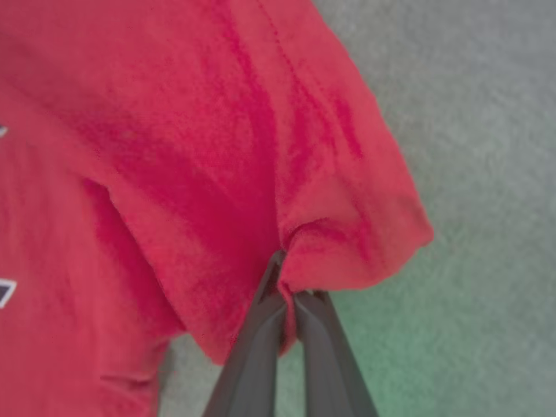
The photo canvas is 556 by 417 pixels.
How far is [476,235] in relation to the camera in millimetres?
119

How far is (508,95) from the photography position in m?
0.120

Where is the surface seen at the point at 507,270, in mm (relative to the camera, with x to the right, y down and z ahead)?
(98, 27, 119)

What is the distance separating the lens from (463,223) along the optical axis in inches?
4.69

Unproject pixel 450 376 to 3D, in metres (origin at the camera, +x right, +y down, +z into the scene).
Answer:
(0.074, 0.072, 0.120)

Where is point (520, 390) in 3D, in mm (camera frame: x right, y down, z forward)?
(107, 81, 120)

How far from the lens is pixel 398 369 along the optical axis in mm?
120

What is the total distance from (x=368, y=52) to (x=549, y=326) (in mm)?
144

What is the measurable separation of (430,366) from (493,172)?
0.087 metres

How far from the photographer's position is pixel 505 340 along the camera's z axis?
119 millimetres

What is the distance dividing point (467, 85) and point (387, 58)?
0.121ft

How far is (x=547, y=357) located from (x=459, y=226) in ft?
0.237

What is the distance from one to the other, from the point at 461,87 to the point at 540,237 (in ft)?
0.241

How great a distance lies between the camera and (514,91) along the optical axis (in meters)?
0.120

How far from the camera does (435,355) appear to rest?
120 millimetres

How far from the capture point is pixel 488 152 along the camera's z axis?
0.391 feet

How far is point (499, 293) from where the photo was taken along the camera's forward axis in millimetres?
119

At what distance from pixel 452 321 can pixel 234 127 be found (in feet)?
0.390
